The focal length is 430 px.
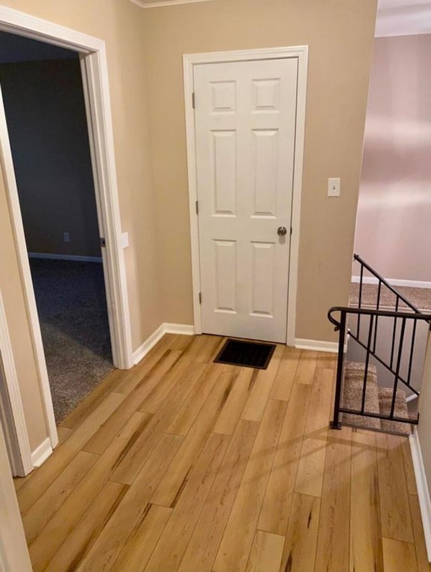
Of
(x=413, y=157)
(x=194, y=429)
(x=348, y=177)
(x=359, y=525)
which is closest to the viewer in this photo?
(x=359, y=525)

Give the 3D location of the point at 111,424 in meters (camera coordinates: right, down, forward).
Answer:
(-0.60, 0.80, 2.46)

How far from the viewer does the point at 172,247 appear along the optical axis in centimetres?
338

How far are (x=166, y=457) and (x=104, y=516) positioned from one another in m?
0.42

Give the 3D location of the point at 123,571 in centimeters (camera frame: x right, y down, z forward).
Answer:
(-35, 108, 162)

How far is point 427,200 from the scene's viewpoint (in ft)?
14.6

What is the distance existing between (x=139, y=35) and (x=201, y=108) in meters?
0.63

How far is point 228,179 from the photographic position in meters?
3.10

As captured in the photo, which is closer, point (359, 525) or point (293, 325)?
point (359, 525)

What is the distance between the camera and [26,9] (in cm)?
187

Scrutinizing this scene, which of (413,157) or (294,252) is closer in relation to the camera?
(294,252)

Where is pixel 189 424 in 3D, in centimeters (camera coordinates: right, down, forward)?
(-15, 79, 245)

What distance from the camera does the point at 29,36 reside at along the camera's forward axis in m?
1.94

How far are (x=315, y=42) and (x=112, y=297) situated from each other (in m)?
2.09

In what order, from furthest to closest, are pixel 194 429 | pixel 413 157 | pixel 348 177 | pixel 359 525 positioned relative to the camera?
pixel 413 157
pixel 348 177
pixel 194 429
pixel 359 525

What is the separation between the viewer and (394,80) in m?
4.24

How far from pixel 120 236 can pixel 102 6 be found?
1.32 metres

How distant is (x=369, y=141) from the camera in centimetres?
448

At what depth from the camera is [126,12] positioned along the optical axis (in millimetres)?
2705

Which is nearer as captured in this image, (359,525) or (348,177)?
(359,525)

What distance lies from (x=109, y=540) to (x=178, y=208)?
2.24m

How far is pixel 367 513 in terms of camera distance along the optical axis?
1.84m

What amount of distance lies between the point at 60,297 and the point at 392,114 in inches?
154
